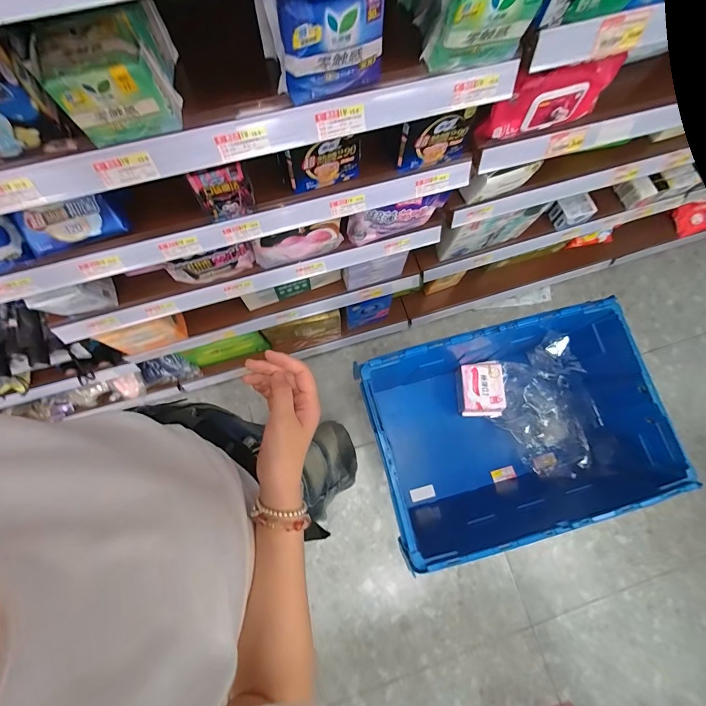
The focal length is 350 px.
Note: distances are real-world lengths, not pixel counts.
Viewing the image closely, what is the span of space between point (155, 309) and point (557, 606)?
163.4 cm

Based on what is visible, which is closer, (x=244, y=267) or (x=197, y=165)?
(x=197, y=165)

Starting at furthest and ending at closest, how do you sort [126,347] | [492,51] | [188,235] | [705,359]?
[705,359], [126,347], [188,235], [492,51]

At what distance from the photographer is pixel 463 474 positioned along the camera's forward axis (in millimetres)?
962

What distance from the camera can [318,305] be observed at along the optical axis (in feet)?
3.394

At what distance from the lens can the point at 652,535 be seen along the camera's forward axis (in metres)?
1.306

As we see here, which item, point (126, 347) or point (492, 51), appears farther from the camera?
point (126, 347)

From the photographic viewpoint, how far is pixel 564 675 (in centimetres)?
119.9

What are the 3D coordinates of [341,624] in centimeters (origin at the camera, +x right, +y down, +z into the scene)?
(-4.0, 98.1, 125.2)

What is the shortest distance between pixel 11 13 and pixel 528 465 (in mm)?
1134

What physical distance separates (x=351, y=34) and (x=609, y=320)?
0.749 metres

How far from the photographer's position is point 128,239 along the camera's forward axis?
56.5 centimetres

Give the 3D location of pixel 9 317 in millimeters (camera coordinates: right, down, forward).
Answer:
(-791, -82, 798)

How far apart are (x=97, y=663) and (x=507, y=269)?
1504 millimetres

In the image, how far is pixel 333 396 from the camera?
1.471 m

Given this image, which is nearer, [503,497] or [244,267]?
[244,267]

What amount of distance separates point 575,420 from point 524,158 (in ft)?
2.073

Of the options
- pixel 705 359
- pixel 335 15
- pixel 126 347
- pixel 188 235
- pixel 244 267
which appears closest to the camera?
pixel 335 15

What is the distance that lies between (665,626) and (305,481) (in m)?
1.567

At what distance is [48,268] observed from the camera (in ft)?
1.857

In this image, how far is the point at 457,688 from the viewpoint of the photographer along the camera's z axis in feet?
3.974

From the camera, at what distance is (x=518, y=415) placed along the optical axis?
94.4 cm

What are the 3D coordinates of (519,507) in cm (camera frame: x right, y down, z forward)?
(36.4, 33.9, 76.1)
